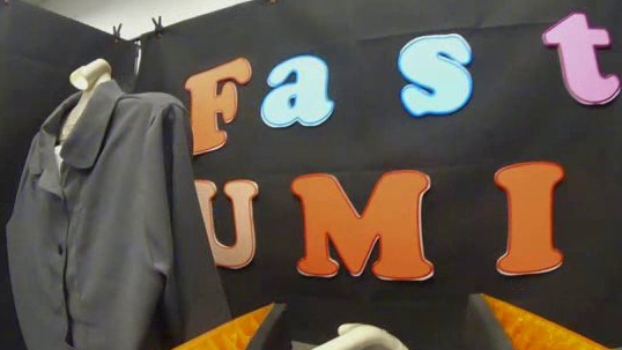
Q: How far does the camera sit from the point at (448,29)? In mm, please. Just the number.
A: 935
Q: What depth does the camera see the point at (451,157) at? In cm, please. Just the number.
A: 90.6
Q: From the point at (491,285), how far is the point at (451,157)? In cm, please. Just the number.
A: 39.4
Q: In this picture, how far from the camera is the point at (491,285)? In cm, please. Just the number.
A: 83.7
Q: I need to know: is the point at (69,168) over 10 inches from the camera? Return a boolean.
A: True
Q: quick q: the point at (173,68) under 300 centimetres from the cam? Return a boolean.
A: True
